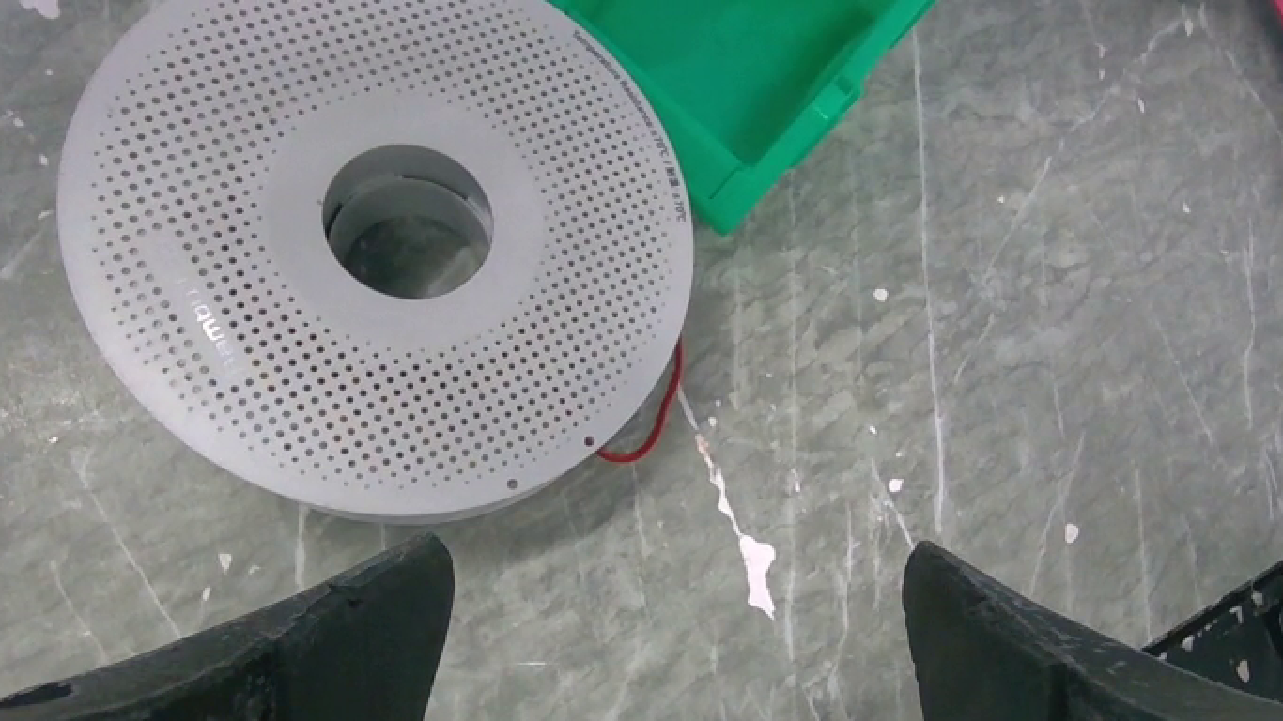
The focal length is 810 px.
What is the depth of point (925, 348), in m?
0.41
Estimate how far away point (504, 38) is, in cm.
29.0
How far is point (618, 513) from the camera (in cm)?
34.9
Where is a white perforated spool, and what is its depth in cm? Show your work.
Location: (397, 408)
Edges: (66, 260), (690, 260)
Size in pixels = 690 - 66 = 624 px
Actual size ≈ 19.5 cm
Depth = focal length · actual size / size in pixels = 810 · 19.5 / 624 = 25.3 cm
